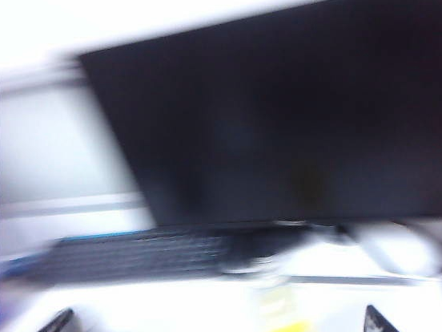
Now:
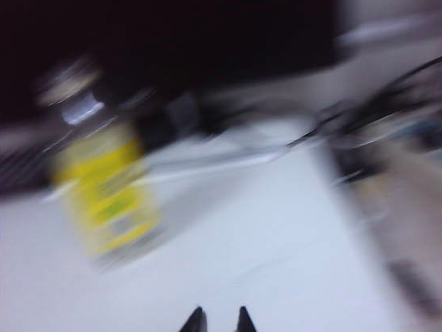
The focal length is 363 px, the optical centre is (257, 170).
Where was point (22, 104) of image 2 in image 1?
[209, 211]
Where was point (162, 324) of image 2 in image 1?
out of view
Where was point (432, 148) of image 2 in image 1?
out of view
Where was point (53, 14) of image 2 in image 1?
[243, 158]
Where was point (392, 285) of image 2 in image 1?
out of view
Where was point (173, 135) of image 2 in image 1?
[315, 232]
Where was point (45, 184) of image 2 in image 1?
[219, 270]
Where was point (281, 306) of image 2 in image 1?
out of view
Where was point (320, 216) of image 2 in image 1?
out of view
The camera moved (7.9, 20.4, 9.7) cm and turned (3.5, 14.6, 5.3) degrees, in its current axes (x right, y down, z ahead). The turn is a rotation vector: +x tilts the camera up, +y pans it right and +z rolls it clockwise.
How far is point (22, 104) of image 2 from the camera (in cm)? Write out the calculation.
Match in image 1: (209, 211)
Lens distortion: small
Corrected for the turn = (209, 211) rotated by (-3.5, -14.6, -5.3) degrees = (114, 247)
Shift in y = 247 - 104 = 143 px
Pixels from centre = 247 - 170 = 77 px
Depth = (focal length * move down - pixels from centre * move ahead) / shift = (363 * 20.4 - 77 * 9.7) / 143 = (7405.2 - 746.9) / 143 = 6658.3 / 143 = 46.6 cm
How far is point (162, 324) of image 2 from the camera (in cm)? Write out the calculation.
Match in image 1: out of view, so can't triangulate
Depth ~ 27.6 cm
